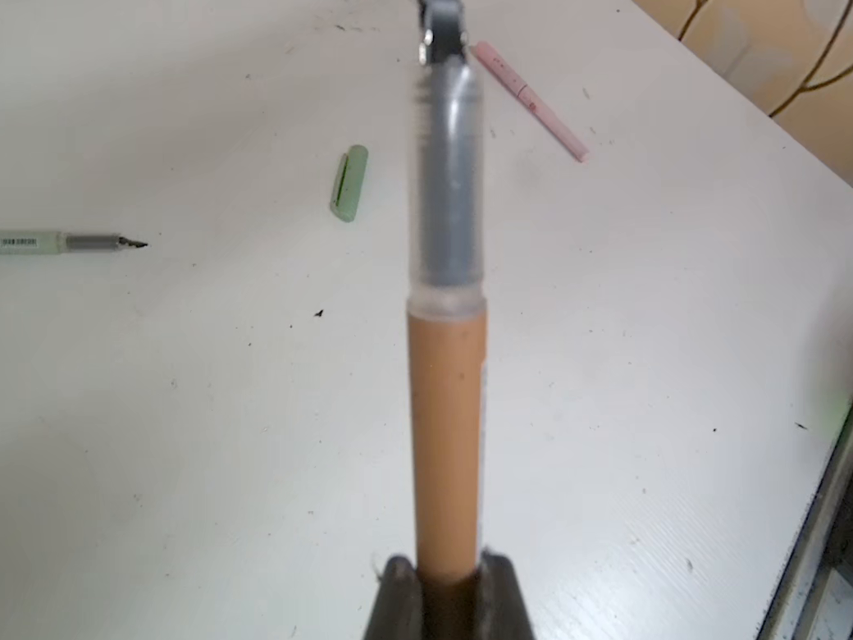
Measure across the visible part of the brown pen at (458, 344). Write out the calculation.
True size ≈ 1.2 cm
Edges: (408, 344), (485, 344)
Apparent size = 485 - 408 = 77 px
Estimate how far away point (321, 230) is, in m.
0.360
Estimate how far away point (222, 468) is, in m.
0.278
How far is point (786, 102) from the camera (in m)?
0.609
